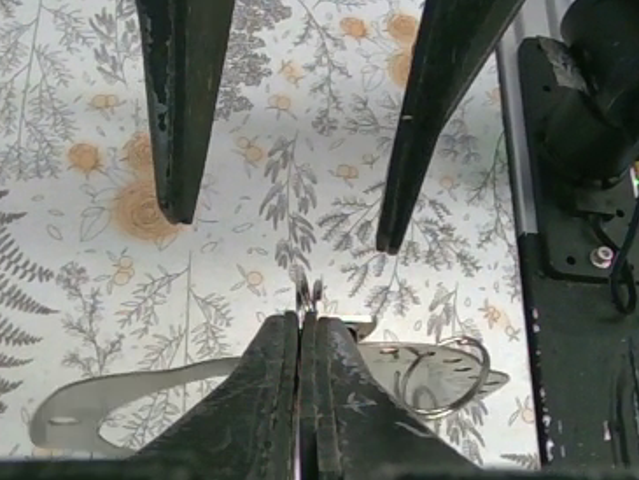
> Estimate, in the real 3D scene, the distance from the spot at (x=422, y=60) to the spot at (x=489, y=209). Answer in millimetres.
381
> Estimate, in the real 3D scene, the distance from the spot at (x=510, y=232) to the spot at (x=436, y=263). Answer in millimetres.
59
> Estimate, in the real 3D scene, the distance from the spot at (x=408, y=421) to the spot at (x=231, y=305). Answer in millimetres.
355
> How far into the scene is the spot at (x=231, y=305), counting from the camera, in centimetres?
44.0
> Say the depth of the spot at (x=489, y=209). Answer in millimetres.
501
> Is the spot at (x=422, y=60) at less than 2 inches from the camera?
No
